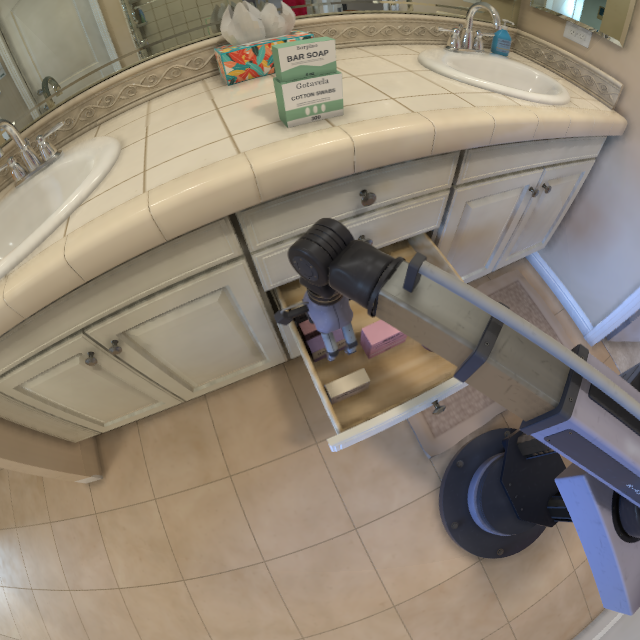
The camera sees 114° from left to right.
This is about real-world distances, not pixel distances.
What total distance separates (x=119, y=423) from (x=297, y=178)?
1016 mm

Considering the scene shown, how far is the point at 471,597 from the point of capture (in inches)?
28.59

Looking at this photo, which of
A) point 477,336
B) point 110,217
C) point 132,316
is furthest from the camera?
point 132,316

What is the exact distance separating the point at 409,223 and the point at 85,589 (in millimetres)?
1825

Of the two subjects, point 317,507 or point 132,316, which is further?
point 317,507

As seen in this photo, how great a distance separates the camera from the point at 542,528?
77.4cm

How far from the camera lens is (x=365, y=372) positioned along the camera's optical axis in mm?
658

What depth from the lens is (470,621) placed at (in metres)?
0.675

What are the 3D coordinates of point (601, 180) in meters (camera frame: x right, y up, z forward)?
(1.064, 0.527, 0.796)

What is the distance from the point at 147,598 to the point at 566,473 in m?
1.397

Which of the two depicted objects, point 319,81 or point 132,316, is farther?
point 132,316

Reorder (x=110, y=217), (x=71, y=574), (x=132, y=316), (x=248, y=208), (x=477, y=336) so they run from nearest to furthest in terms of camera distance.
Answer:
(x=477, y=336) → (x=110, y=217) → (x=248, y=208) → (x=132, y=316) → (x=71, y=574)

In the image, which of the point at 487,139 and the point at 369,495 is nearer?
the point at 487,139

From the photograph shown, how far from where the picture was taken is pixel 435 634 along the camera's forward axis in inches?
26.38

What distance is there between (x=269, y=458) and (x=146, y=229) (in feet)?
2.927

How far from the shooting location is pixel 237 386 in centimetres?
117.9

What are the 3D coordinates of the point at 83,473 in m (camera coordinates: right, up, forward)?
(-0.913, -0.593, 0.901)

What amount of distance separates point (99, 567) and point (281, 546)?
82.0cm

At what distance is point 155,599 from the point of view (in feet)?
2.514

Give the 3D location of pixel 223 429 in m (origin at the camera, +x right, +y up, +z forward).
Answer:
(-0.356, -0.404, 1.100)

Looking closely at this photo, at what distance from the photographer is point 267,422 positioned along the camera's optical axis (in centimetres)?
110.6

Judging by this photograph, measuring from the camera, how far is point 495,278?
51.83 inches

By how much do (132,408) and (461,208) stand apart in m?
1.134
